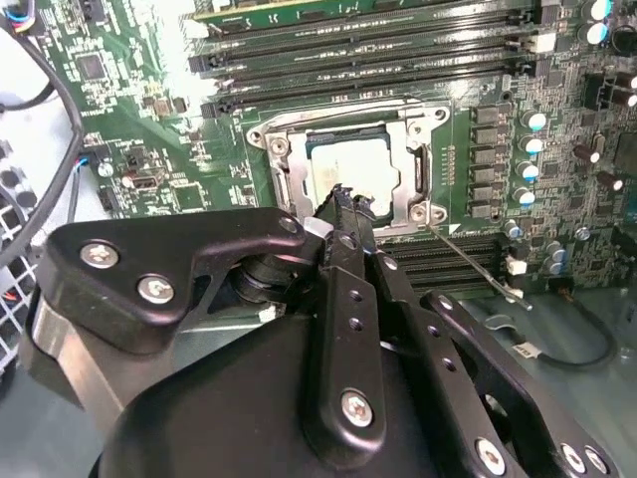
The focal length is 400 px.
Looking at the cpu cover near <342, 116> and the thin lever near <476, 265>, the camera sits closer to the cpu cover.
Relative to the camera, the surface at <614, 66> sits at a depth of 181 mm.
The surface at <56, 281> lies at roughly 65 mm from the camera.
Weighing the surface at <476, 42> against the surface at <163, 365> for camera distance, the nearer is the surface at <163, 365>.
In this image, the depth of the surface at <415, 411> is roughly 77 mm.
From the lens, the surface at <617, 251> is about 228 mm away.
The photo places the surface at <48, 361> at a depth of 75 mm.
Going straight from the cpu cover near <342, 116> to the surface at <163, 365> covers 157 mm.
